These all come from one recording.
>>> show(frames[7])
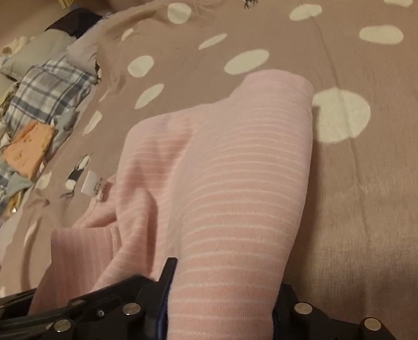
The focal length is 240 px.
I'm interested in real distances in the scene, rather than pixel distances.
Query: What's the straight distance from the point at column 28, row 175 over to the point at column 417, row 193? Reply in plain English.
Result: Estimated: 31.3 inches.
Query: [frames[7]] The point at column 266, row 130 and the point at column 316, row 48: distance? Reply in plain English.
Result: Estimated: 8.4 inches.
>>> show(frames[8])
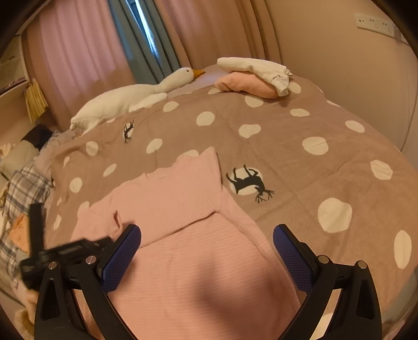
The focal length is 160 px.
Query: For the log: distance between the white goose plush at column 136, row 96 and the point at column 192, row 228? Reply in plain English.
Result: That's roughly 30.1 inches.
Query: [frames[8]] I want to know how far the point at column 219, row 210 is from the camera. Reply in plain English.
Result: That's 10.6 inches.
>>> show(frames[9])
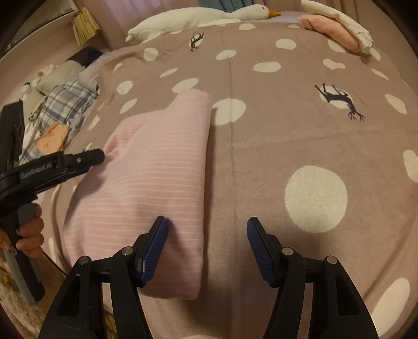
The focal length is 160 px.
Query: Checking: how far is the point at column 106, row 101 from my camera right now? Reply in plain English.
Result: It's roughly 19.1 inches from the lens.
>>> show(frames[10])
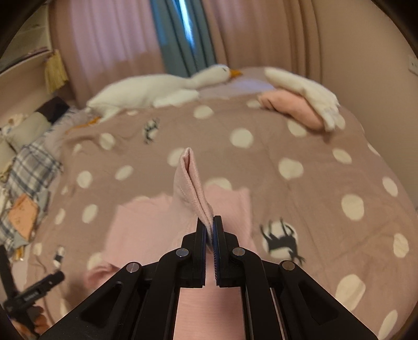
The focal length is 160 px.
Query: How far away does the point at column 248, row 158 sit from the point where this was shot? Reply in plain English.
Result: Around 16.4 inches.
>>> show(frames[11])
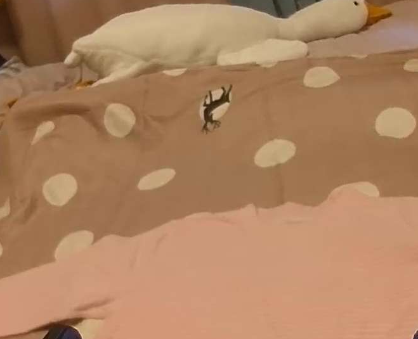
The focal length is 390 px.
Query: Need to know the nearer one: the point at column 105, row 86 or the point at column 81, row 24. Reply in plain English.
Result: It's the point at column 105, row 86.
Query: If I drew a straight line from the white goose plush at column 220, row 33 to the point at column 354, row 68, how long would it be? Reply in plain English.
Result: Best guess: 13.0 inches.
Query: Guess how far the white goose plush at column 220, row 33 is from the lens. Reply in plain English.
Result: 34.2 inches or so.
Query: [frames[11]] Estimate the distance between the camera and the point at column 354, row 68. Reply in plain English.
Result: 26.9 inches from the camera.
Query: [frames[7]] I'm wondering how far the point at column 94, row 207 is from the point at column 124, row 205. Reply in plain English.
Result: About 1.3 inches, straight-line.
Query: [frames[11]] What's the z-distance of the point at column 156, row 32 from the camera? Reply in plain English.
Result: I'd estimate 33.5 inches.
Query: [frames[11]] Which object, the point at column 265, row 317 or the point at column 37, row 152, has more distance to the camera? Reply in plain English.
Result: It would be the point at column 37, row 152.
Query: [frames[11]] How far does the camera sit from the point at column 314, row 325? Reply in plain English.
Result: That's 11.8 inches.
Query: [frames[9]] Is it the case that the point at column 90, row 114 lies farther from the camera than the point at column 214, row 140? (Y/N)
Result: Y
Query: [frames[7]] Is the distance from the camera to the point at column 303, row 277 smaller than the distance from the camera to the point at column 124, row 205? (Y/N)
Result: Y
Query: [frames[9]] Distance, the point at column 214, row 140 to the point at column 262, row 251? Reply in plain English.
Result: 5.9 inches or so.
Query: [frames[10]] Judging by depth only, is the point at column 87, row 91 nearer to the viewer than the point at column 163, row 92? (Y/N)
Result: N
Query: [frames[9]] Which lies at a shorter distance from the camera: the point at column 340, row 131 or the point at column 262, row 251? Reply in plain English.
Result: The closer one is the point at column 262, row 251.
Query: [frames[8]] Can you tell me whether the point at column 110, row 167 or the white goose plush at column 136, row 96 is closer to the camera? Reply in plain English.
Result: I'd say the point at column 110, row 167.
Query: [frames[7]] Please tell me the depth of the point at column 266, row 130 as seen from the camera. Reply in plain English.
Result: The camera is 4.9 inches from the point at column 266, row 130.
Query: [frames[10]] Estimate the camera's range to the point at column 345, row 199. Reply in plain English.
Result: Around 10.3 inches.
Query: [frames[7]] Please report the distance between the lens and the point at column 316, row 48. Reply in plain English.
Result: Looks like 10.0 inches.
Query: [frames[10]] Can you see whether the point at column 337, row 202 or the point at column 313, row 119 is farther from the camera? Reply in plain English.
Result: The point at column 313, row 119.
